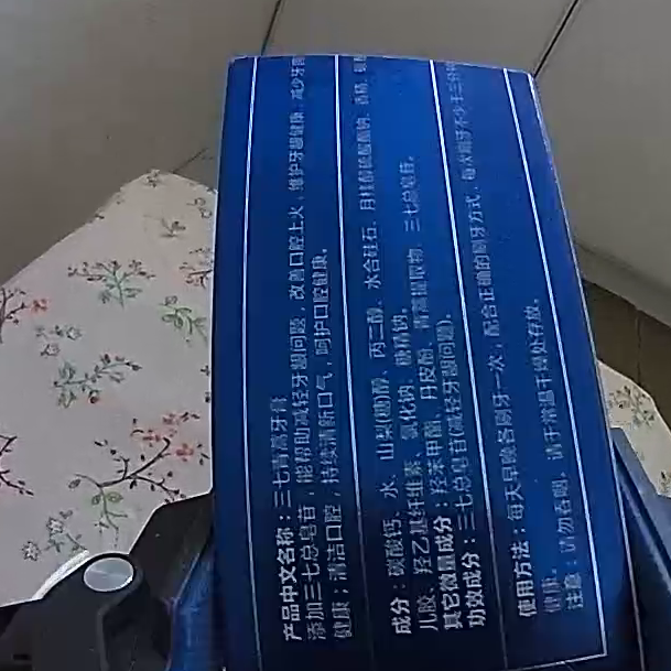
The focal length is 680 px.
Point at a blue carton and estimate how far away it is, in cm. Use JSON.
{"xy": [422, 539], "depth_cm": 8.6}
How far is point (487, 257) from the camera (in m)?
0.108
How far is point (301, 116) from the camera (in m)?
0.118
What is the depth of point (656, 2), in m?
0.837
